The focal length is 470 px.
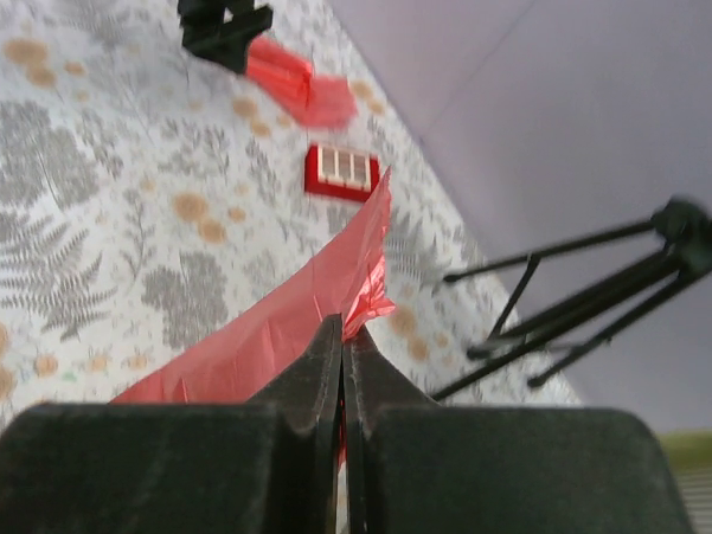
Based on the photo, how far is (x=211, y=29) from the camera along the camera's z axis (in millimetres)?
449

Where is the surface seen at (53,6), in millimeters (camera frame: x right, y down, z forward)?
(-396, -342, 595)

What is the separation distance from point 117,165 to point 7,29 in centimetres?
23.1

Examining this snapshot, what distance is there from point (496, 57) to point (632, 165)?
0.707 feet

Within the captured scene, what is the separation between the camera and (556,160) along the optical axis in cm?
56.9

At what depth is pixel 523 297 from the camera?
66.3cm

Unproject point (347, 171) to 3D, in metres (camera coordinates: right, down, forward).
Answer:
(-0.011, -0.126, 0.611)

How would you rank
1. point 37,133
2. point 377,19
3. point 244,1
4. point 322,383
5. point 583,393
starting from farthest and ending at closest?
point 377,19, point 583,393, point 37,133, point 244,1, point 322,383

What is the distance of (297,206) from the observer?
0.60 m

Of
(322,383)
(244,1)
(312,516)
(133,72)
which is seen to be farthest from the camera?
(133,72)

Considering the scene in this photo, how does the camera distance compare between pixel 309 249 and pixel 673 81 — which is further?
pixel 309 249

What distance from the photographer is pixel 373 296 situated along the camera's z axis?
144 millimetres

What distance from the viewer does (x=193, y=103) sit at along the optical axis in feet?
2.00

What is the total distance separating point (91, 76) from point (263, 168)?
0.787 feet

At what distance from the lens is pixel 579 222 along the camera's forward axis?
0.57 m

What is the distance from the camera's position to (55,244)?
0.47 meters

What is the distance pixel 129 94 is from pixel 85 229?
20.2cm

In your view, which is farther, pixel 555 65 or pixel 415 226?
pixel 415 226

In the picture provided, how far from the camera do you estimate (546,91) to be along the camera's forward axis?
553mm

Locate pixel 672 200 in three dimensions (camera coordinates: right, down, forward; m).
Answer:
(0.237, -0.050, 0.350)

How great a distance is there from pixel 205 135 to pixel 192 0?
181 mm

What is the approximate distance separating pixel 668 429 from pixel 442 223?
37.9 cm

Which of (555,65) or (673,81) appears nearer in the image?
(673,81)
